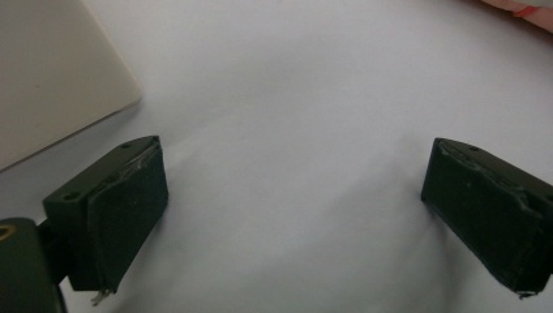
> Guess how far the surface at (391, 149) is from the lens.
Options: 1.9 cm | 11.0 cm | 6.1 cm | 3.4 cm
11.0 cm
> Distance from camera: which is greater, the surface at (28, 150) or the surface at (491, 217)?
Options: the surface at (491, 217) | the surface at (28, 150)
the surface at (28, 150)
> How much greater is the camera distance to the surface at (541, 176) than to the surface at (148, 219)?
2.6 cm.
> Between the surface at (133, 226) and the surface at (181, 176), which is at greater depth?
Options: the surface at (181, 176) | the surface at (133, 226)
the surface at (181, 176)
